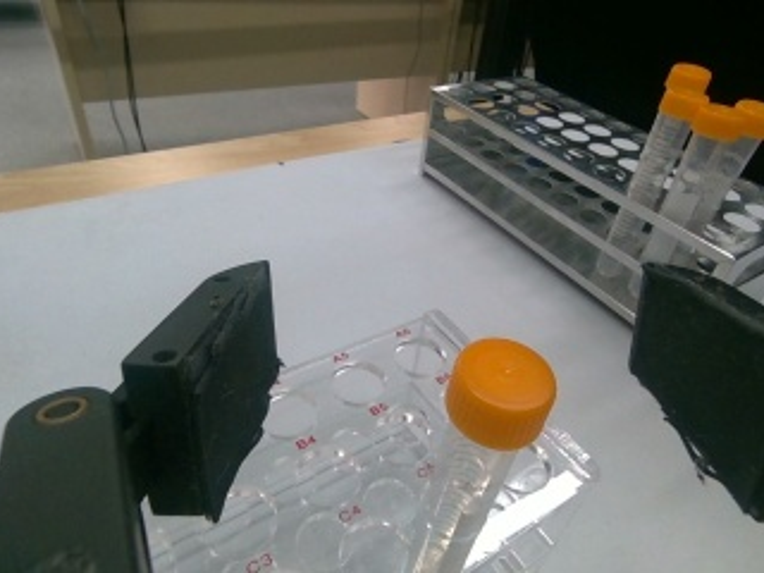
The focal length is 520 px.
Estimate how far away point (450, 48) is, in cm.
177.2
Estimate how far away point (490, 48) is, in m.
1.471
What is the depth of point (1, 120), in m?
2.020
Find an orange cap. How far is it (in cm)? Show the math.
Pixel: (500, 387)
Edge pixels: (483, 446), (517, 344)
Size in pixels = √((517 − 483)² + (446 − 344)²) = 108 px
Physical size ≈ 2.2 cm
Distance = focal length × physical size / size in pixels = 520 × 2.2 / 108 = 10.6 cm
